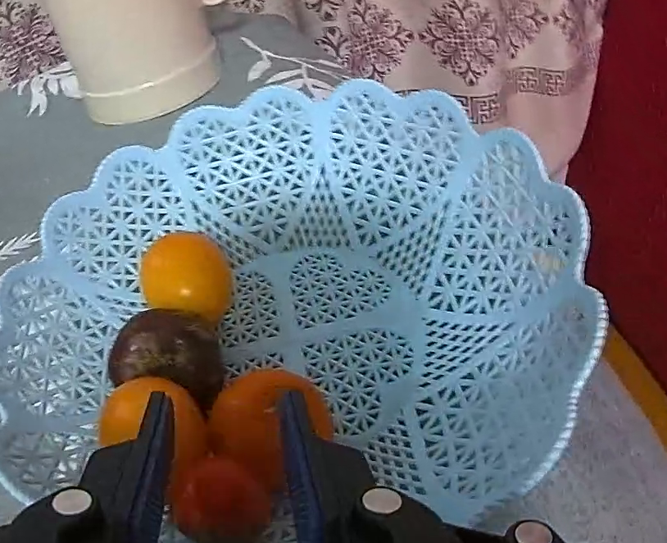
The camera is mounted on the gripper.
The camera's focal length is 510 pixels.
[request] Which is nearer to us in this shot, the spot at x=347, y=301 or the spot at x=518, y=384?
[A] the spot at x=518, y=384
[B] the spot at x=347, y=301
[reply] [A]
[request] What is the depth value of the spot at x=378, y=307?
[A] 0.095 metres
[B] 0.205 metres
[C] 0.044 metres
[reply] [B]
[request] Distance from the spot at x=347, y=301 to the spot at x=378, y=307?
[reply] 0.013 metres
